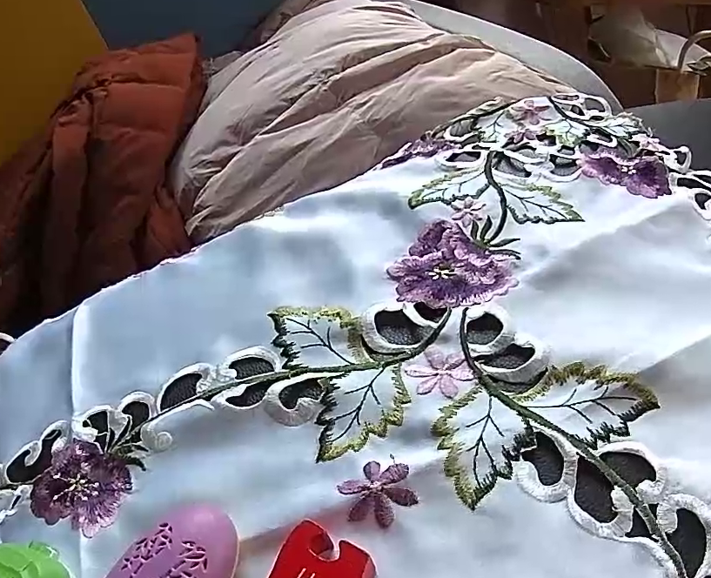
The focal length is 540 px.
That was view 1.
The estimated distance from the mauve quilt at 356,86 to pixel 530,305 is eleven inches.
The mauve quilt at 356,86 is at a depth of eighteen inches.
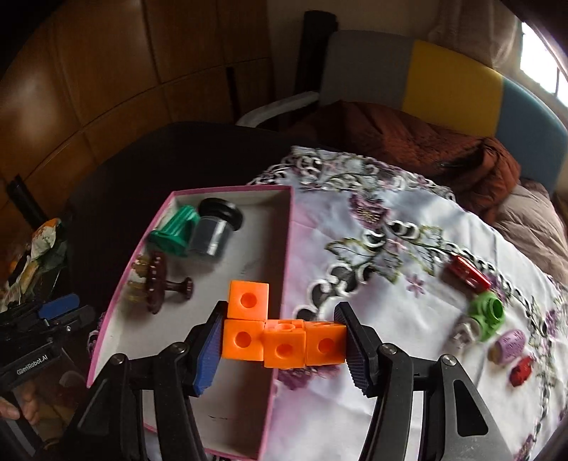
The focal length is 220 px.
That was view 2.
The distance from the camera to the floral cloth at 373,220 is eleven inches.
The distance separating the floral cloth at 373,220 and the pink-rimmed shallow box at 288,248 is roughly five inches.
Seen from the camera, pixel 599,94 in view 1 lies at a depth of eighteen inches.
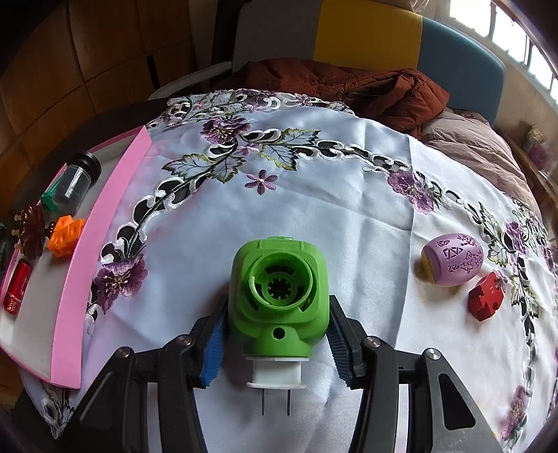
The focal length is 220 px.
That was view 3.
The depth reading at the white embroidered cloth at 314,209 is six inches.
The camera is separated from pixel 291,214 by six inches.
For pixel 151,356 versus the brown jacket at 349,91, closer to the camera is pixel 151,356.
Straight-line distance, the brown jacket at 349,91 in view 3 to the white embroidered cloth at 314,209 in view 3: eighteen inches.
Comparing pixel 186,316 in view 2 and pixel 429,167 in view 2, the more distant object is pixel 429,167 in view 2.
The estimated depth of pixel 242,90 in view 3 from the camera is eleven inches.
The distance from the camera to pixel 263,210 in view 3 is six inches.
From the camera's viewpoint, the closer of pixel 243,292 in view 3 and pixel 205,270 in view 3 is pixel 243,292 in view 3.
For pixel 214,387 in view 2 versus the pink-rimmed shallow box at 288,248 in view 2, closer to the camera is pixel 214,387 in view 2.
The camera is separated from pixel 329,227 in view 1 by twelve inches.
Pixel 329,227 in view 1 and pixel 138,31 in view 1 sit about twenty-three inches from each other.
